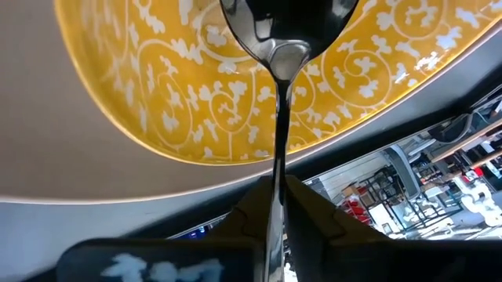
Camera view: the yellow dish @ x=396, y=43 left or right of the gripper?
right
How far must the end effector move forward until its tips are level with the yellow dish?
5.1 cm
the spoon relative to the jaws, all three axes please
right: 0.1 cm; up: 6.1 cm; back: 0.1 cm
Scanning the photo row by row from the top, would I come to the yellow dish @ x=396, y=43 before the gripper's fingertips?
yes
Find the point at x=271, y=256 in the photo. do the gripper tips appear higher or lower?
higher
